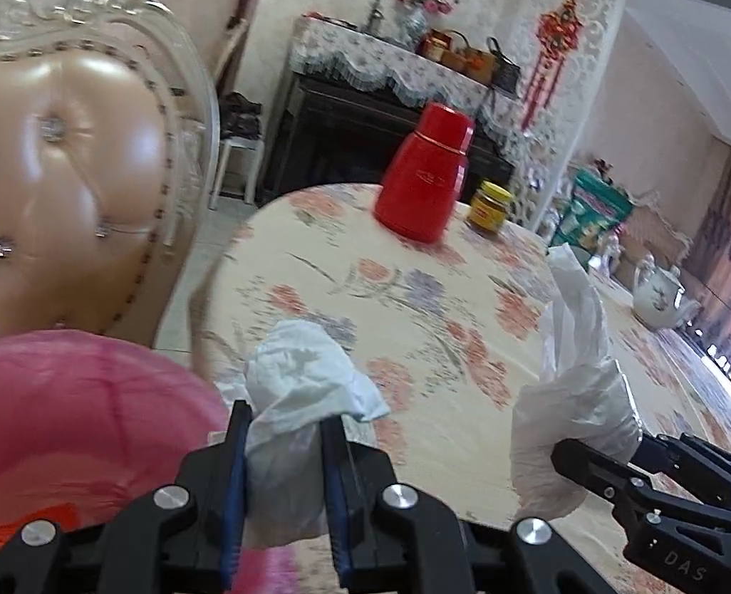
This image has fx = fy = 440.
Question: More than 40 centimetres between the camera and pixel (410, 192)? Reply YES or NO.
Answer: YES.

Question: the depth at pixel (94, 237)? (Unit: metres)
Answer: Approximately 0.402 metres.

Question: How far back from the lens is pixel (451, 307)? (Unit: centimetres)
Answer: Approximately 60.1 centimetres.

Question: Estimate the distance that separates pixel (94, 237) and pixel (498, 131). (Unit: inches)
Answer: Approximately 114.2 inches.

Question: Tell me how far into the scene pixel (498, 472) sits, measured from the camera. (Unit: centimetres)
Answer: Approximately 36.1 centimetres.

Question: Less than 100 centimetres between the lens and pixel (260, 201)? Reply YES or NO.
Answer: NO.

